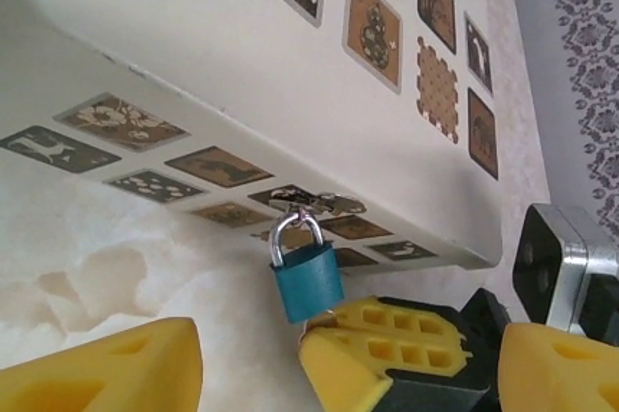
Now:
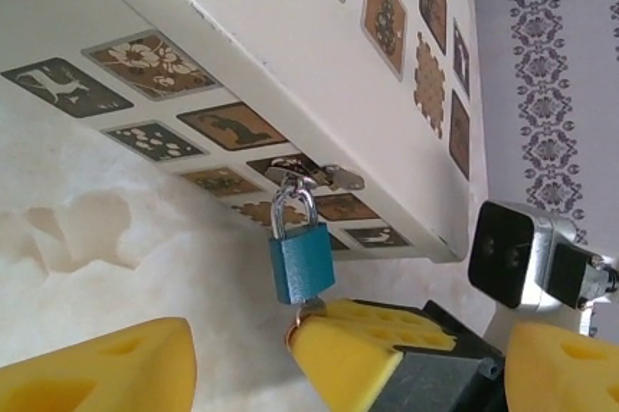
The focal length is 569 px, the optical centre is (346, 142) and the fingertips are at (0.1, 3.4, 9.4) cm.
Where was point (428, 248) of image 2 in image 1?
[456, 257]
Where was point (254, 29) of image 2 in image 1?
[206, 79]
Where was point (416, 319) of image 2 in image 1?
[440, 325]
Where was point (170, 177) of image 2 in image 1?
[182, 217]
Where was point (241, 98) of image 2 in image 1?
[212, 143]
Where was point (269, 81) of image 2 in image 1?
[233, 125]
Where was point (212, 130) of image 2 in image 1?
[202, 171]
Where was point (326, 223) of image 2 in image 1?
[339, 244]
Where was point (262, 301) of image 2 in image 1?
[285, 326]
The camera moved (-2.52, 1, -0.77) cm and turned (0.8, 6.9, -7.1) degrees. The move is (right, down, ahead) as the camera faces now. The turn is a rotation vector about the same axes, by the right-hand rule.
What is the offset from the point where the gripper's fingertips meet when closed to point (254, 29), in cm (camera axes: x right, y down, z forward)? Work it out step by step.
Match in image 1: (206, 79)
Lens distortion: small
Without the rotation = (206, 79) rotated by (-0.8, -6.9, 7.1) degrees = (140, 63)
Disparity in x = 140 - 254 = -114 px
Pixels from centre = 140 - 346 = -206 px
Depth = (focal length * move right - pixels from centre * move ahead) / disparity = (569 * (-2.52) - (-206) * (-0.77)) / (-114) = (-1433.88 - 158.62) / (-114) = -1592.5 / (-114) = 14.0 cm
Right of the camera = (x - centre x) * depth / focal length = (254 - 346) * 14.0 / 569 = -2.3 cm
Down from the camera = (y - centre y) * depth / focal length = (29 - 142) * 14.0 / 569 = -2.8 cm
From the fingertips = (right, down, depth) - fingertips = (-2.3, -2.8, 14.0) - (0.1, 3.4, 9.4) = (-2.4, -6.2, 4.6) cm
Between the fingers? no
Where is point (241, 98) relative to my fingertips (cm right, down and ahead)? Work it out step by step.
Match in image 1: (212, 143)
Lens distortion: small
Without the rotation = (212, 143) rotated by (-0.8, -6.9, 7.1) degrees = (138, 130)
Disparity in x = 138 - 241 = -103 px
Pixels from centre = 138 - 346 = -208 px
Depth = (focal length * move right - pixels from centre * move ahead) / disparity = (569 * (-2.52) - (-208) * (-0.77)) / (-103) = (-1433.88 - 160.16) / (-103) = -1594.04 / (-103) = 15.5 cm
Right of the camera = (x - centre x) * depth / focal length = (241 - 346) * 15.5 / 569 = -2.9 cm
Down from the camera = (y - centre y) * depth / focal length = (98 - 142) * 15.5 / 569 = -1.2 cm
From the fingertips = (right, down, depth) - fingertips = (-2.9, -1.2, 15.5) - (0.1, 3.4, 9.4) = (-3.0, -4.6, 6.1) cm
Between the fingers? no
